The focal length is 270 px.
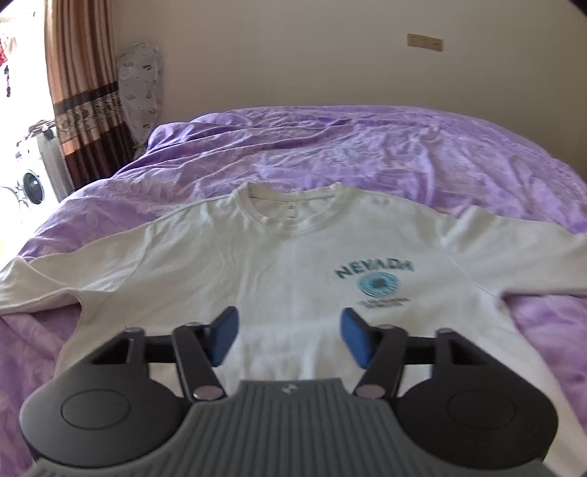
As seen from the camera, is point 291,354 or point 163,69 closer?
point 291,354

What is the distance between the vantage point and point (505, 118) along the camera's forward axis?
1.459 metres

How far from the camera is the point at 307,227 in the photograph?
1.411 feet

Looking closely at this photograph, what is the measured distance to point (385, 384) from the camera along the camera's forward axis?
0.059m

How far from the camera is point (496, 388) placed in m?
0.047

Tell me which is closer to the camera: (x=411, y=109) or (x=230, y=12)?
(x=411, y=109)

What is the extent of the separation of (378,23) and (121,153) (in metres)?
1.926

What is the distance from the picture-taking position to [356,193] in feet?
1.597

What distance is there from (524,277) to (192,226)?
0.511 metres

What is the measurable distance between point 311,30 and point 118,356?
75.94 inches

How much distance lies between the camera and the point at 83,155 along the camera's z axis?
124.2cm

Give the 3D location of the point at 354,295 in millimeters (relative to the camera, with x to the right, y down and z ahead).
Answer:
(70, 66, 310)

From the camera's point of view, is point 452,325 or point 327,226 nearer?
point 452,325

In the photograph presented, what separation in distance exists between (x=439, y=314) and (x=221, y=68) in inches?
76.70

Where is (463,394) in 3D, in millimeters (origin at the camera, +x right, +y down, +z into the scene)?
(40, 36, 49)

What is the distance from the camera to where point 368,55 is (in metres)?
1.460

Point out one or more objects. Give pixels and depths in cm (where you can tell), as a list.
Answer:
- window (13, 110)
- purple bedspread (368, 147): 70.0 cm
- white sweatshirt (257, 265): 37.0 cm

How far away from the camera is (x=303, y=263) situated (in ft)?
1.196
